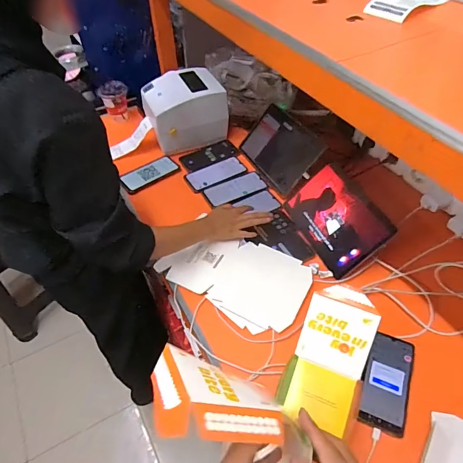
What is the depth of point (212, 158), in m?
1.11
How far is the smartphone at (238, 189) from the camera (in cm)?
100.0
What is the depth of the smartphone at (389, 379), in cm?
65.0
